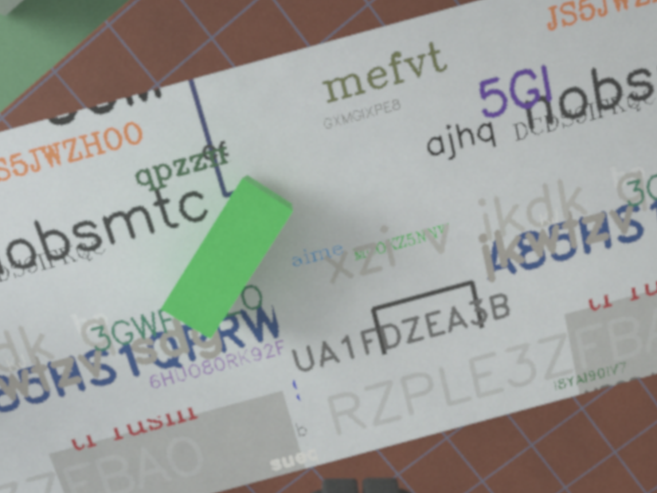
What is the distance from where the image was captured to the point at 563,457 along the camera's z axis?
427 millimetres

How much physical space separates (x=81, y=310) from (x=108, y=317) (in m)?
0.017

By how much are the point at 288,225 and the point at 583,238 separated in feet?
0.636

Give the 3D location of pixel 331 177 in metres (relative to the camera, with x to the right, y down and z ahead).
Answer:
(0.002, -0.043, 0.385)

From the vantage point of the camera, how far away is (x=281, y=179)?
38.3 cm

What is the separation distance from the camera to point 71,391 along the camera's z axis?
0.394m

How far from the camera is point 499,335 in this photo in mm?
409

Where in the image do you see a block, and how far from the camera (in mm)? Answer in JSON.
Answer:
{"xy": [227, 257], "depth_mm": 339}

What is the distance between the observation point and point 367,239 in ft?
1.288

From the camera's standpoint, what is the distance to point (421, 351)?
40.7 centimetres

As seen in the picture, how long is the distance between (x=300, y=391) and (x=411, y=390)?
7.6cm

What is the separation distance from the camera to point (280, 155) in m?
0.380

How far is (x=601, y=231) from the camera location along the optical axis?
403 mm

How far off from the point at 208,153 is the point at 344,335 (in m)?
0.146

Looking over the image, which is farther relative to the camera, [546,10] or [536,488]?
[536,488]

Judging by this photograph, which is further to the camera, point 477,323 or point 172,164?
point 477,323

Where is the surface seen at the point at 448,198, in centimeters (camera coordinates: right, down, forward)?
(7.6, -3.1, 39.2)
